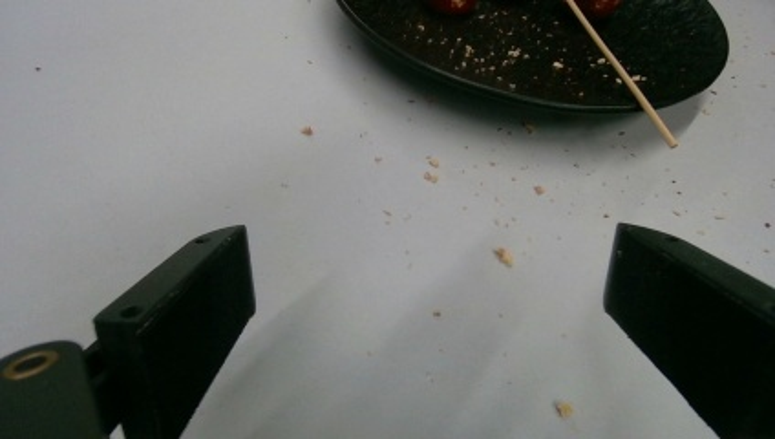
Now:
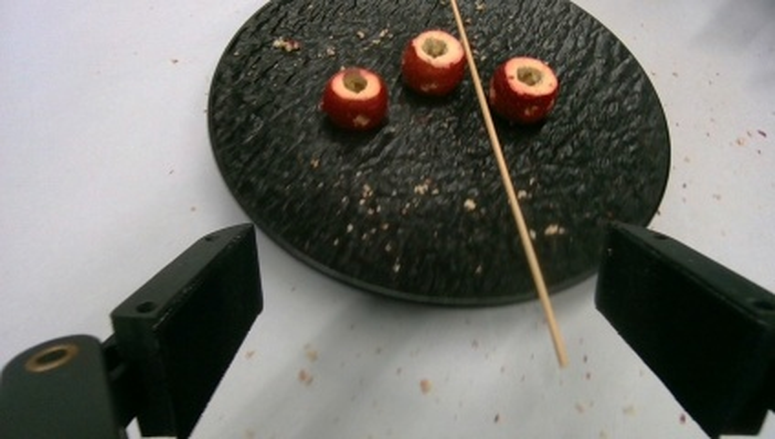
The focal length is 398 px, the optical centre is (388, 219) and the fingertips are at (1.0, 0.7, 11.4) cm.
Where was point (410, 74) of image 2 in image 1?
out of view
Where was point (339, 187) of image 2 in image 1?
[445, 44]
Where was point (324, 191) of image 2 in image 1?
[433, 44]
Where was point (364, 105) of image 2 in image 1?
out of view
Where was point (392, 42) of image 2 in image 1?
out of view
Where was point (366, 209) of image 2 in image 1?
[472, 58]
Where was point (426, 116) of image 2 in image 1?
[507, 10]
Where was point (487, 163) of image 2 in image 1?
[566, 43]
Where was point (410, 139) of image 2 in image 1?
[497, 23]
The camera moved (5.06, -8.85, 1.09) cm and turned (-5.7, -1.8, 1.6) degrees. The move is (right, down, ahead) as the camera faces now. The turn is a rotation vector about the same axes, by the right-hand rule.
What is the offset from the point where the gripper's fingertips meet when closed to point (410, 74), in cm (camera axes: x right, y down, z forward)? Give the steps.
In image 1: out of view, so can't triangulate
Estimated depth: about 19.1 cm
Right of the camera = (x - centre x) * depth / focal length = (410 - 388) * 19.1 / 398 = 1.1 cm
Down from the camera = (y - centre y) * depth / focal length = (74 - 219) * 19.1 / 398 = -7.0 cm
From the fingertips = (right, down, depth) - fingertips = (1.1, -7.0, 19.1) - (1.0, 0.7, 11.4) = (0.1, -7.7, 7.7) cm
If I closed now, would that point be between the fingertips? no
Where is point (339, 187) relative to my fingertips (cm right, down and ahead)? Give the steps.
In image 1: (445, 44)
Lens distortion: small
With the camera's turn undone = (445, 44) rotated by (5.7, 1.8, -1.6) degrees = (455, -8)
Shift in y = -8 - 187 = -195 px
Pixels from centre = -8 - 219 = -227 px
Depth = (focal length * move down - pixels from centre * move ahead) / shift = (398 * (-8.85) - (-227) * 1.09) / (-195) = (-3522.3 - (-247.43)) / (-195) = -3274.87 / (-195) = 16.8 cm
Right of the camera = (x - centre x) * depth / focal length = (339 - 388) * 16.8 / 398 = -2.1 cm
Down from the camera = (y - centre y) * depth / focal length = (187 - 219) * 16.8 / 398 = -1.4 cm
From the fingertips = (right, down, depth) - fingertips = (-2.1, -1.4, 16.8) - (1.0, 0.7, 11.4) = (-3.1, -2.1, 5.4) cm
If I closed now, would that point be between the fingertips? no
